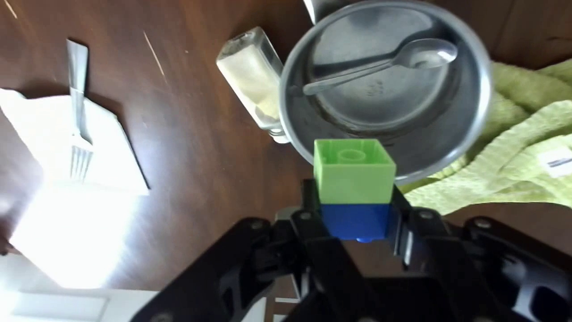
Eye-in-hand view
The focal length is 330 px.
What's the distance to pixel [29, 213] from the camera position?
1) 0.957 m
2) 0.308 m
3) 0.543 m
3)
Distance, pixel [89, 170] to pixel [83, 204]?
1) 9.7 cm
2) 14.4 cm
1)
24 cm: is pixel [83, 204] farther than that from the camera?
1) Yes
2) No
1)
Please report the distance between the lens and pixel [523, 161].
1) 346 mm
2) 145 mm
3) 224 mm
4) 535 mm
1)
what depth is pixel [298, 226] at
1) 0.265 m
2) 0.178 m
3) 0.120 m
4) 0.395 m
3)
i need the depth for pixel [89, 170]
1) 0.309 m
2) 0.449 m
2)
